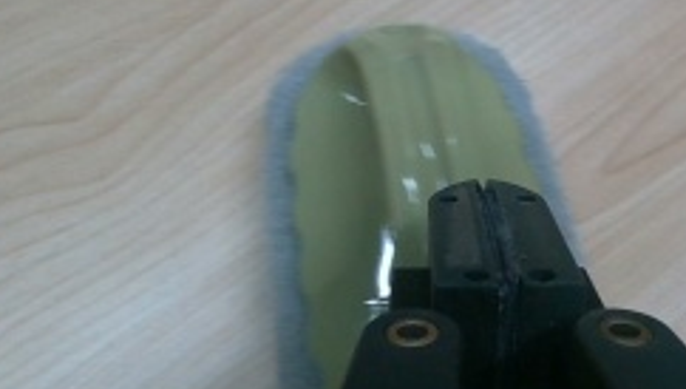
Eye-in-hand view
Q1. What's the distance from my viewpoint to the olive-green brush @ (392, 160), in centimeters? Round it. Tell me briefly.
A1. From where the picture was taken, the olive-green brush @ (392, 160) is about 15 cm away.

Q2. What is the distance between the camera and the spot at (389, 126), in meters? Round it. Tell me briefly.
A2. In camera coordinates, the spot at (389, 126) has a depth of 0.16 m.

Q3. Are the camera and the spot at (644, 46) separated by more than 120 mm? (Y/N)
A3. Y

